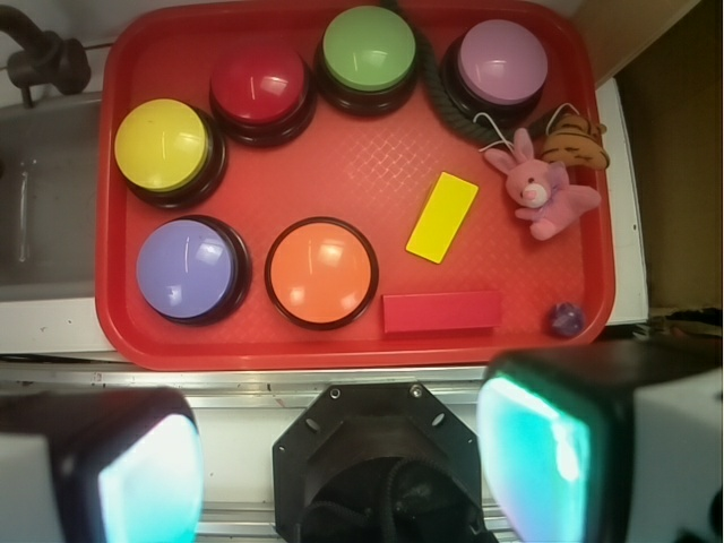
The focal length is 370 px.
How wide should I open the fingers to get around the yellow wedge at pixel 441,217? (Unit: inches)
1.2 in wide.

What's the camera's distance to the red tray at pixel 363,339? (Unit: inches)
The red tray at pixel 363,339 sits about 11.4 in away.

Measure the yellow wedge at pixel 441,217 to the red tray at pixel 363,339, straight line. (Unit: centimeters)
Roughly 11.1 cm in a straight line.

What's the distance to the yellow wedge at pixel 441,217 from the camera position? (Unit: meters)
Looks like 0.284 m.

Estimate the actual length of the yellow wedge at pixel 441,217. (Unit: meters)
Best guess, 0.065 m.

